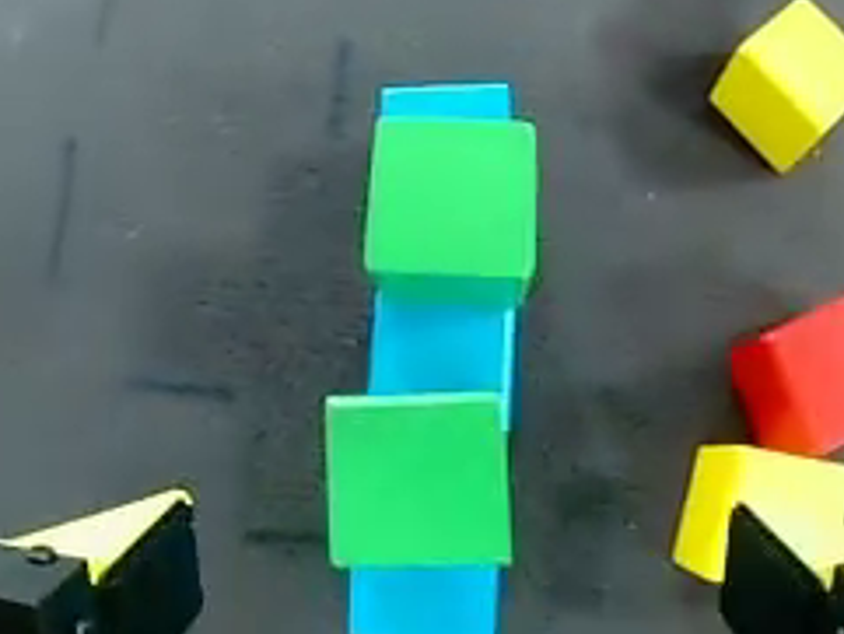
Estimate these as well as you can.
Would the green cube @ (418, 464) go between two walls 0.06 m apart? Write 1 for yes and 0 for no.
1
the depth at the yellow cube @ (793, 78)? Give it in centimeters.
roughly 16.9 cm
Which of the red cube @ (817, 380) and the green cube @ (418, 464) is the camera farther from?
the red cube
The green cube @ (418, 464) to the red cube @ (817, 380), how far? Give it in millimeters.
roughly 92 mm
